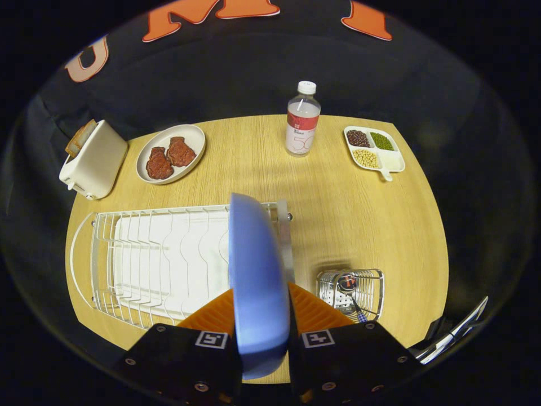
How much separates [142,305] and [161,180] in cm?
32.6

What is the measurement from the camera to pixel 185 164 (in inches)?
15.09

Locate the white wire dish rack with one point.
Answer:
(157, 259)

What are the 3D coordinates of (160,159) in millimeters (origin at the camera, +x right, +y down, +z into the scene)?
(-271, -127, 391)

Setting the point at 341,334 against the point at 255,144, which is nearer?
the point at 341,334

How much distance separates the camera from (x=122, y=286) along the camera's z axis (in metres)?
0.28

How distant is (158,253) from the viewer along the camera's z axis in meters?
0.31

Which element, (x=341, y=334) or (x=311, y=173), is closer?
(x=341, y=334)

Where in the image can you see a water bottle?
(302, 119)

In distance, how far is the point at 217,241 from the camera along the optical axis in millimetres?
319

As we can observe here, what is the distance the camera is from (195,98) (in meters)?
0.45

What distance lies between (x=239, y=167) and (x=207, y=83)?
320mm

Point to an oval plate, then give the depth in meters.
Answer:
(171, 153), 0.396 meters

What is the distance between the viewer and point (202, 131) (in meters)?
0.40

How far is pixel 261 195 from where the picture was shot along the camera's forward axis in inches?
14.49

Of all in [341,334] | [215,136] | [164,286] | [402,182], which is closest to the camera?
[341,334]

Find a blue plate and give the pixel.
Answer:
(256, 276)

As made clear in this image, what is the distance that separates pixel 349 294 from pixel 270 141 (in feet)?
1.33

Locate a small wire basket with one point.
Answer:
(351, 290)

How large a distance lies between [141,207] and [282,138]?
39.0cm

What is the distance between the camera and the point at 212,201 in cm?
36.5

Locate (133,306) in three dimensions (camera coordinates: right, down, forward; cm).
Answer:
(-30.4, 26.2, 25.8)

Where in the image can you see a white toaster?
[95,160]
